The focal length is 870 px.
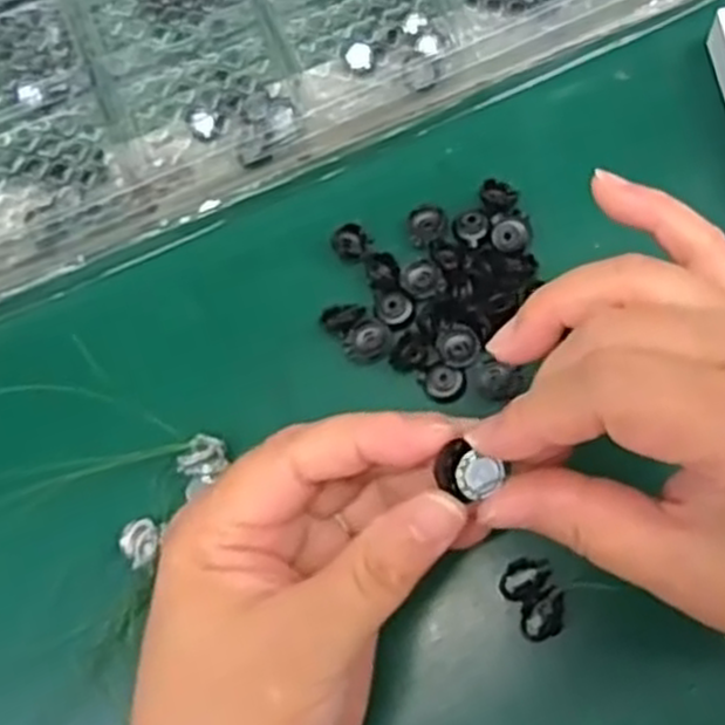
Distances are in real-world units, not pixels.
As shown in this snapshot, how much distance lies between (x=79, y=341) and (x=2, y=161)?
78mm

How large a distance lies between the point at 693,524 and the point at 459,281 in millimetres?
157

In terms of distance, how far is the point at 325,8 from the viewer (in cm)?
36.9

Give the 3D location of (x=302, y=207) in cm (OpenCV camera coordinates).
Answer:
(-2.3, -6.5, 36.5)

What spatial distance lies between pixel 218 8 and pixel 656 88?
0.636 ft

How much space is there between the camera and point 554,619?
1.021 feet

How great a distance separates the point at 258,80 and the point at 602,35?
15.2cm

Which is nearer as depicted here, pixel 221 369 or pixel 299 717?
pixel 299 717

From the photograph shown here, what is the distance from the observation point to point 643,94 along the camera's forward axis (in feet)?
1.16

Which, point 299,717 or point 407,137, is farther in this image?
point 407,137

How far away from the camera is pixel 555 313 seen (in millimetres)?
229

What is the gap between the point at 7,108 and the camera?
1.254 feet

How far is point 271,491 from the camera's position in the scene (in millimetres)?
244

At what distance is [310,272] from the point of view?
0.36 m

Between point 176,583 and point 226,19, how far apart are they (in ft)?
0.79

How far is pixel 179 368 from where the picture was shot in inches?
14.33

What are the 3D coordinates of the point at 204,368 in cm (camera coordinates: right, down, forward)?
(-5.7, -0.1, 36.3)

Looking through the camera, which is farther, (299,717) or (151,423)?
(151,423)

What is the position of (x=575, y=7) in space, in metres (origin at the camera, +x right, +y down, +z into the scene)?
(0.093, -0.157, 0.358)

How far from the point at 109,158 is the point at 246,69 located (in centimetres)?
6.4

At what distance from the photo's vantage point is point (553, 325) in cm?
23.1
